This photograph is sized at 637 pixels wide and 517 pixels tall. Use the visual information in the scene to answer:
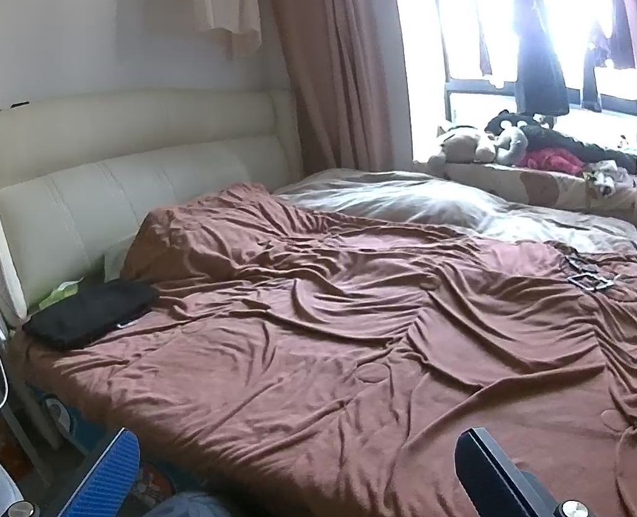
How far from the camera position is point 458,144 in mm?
1799

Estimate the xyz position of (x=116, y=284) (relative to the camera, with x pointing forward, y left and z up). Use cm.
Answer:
(92.9, 53.5, -5.4)

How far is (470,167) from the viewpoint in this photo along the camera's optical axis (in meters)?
1.780

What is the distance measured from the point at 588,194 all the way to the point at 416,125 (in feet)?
3.123

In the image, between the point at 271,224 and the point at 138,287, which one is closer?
the point at 138,287

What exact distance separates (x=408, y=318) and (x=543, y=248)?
597mm

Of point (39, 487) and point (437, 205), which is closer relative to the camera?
point (39, 487)

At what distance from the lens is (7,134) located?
856 mm

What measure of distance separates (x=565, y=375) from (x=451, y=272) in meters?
0.420

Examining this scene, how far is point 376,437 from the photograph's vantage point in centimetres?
42.6

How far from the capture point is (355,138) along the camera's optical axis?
194.8 cm

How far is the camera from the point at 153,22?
1.392 metres

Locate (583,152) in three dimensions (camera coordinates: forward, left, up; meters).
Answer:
(1.601, -1.351, 0.606)

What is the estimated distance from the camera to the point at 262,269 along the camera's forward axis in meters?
1.008

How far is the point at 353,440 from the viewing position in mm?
420

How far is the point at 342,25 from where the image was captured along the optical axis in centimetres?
175.9

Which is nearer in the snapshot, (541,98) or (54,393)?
(54,393)

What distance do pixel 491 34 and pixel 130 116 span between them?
2.009 meters

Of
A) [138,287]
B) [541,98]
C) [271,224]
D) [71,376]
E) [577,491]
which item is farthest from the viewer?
[541,98]

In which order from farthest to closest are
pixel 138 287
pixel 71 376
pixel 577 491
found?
pixel 138 287
pixel 71 376
pixel 577 491

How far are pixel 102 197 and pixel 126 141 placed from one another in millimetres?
269

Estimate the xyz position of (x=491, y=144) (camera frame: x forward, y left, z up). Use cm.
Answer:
(174.9, -86.1, 59.6)

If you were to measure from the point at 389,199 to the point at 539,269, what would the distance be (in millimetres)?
640
